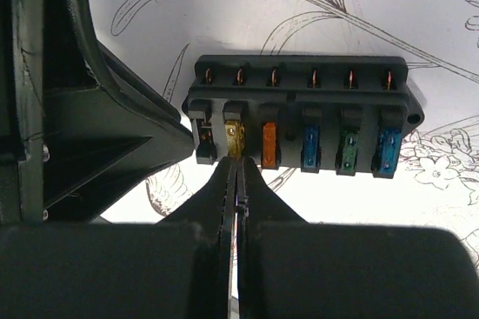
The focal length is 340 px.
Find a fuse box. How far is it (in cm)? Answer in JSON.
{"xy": [312, 114], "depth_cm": 13.8}
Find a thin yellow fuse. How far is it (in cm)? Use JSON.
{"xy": [235, 129], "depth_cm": 14.4}
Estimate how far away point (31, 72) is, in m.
0.070
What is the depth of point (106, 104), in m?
0.106
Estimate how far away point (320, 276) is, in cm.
3.1
